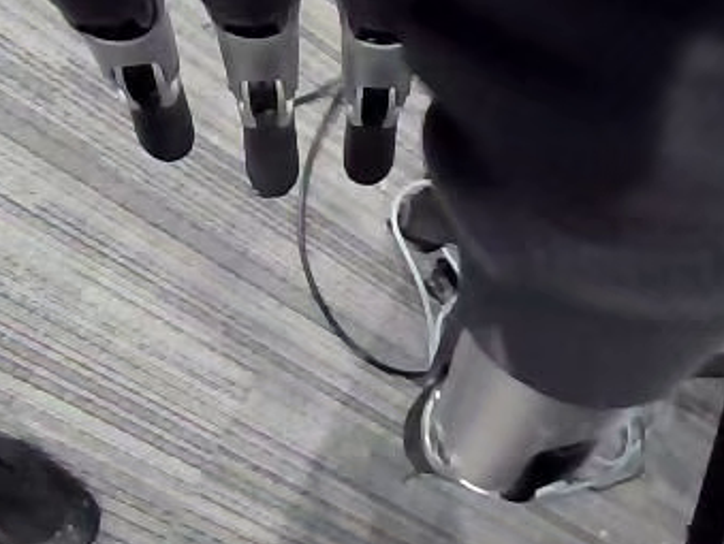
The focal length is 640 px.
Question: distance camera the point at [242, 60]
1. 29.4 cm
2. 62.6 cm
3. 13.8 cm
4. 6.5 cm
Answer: 3.

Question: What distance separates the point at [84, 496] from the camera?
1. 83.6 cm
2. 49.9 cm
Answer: 2.

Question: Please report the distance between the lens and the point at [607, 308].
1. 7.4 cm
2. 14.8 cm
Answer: 1.

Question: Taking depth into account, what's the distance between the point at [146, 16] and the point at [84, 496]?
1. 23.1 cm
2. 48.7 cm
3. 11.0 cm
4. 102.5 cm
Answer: 2.

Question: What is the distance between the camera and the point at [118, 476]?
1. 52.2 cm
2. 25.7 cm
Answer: 1.

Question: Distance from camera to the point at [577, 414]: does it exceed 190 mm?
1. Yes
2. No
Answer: 2.

